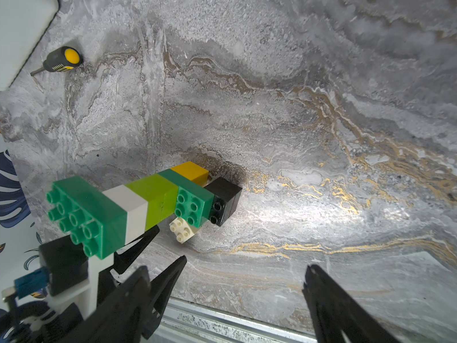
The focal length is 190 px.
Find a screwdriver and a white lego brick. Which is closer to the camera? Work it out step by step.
Screwdriver: at (64, 59), depth ~ 28.2 cm
White lego brick: at (121, 194), depth ~ 16.3 cm
Comparison: 16.3 < 28.2
Closer: white lego brick
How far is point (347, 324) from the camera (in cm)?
6.5
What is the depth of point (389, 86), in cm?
14.9
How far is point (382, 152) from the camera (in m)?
0.160
